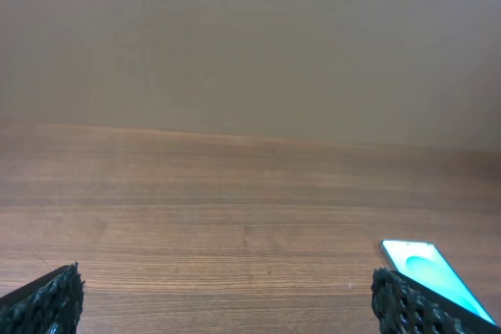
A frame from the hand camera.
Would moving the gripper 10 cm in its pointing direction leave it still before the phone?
yes

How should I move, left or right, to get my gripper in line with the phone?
right

